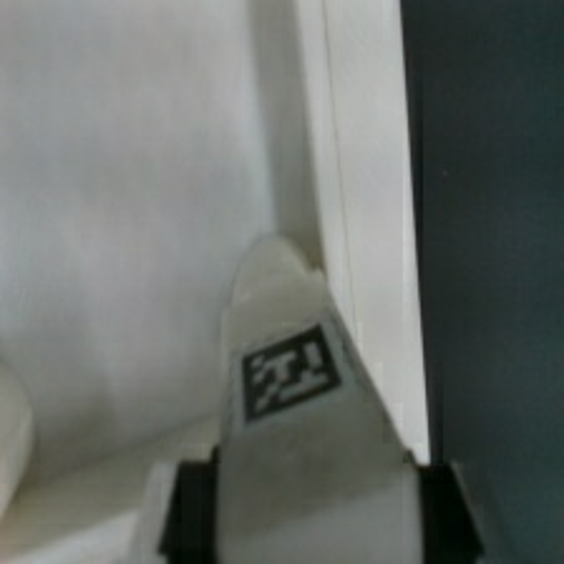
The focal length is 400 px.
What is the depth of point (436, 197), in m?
0.152
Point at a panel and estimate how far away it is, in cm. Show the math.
Pixel: (353, 152)
Edges: (323, 235), (413, 226)
Apparent size = √((413 - 323)² + (235 - 226)²) = 90 px
True size ≈ 2.8 cm
Distance from the camera = focal length · true size / apparent size = 400 · 2.8 / 90 = 12.4 cm
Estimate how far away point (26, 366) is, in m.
0.154
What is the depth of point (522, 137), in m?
0.150
